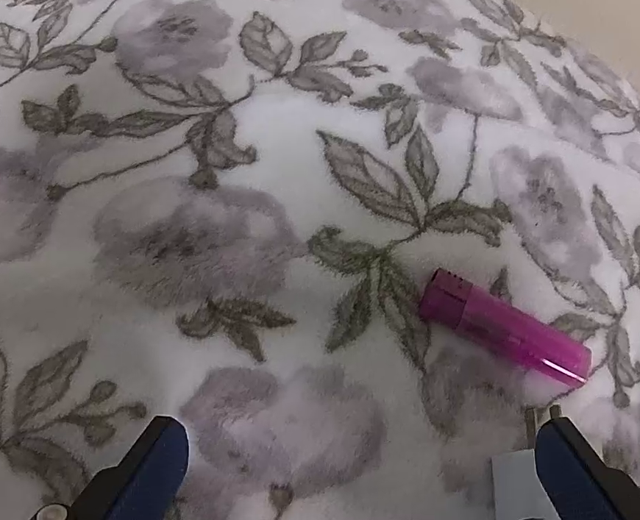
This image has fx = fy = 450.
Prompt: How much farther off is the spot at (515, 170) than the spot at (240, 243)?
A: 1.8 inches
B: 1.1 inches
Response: A

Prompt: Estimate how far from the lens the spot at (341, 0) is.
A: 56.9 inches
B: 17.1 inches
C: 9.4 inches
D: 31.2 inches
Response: C

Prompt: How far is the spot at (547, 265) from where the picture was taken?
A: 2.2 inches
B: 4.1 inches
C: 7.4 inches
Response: C

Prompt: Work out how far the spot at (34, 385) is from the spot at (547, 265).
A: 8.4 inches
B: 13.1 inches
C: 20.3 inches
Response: A

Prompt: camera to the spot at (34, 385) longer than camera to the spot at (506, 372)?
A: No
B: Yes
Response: A

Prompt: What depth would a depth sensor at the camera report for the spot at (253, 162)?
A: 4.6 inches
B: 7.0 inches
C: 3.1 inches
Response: B

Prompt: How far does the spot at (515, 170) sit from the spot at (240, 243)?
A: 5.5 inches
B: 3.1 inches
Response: A

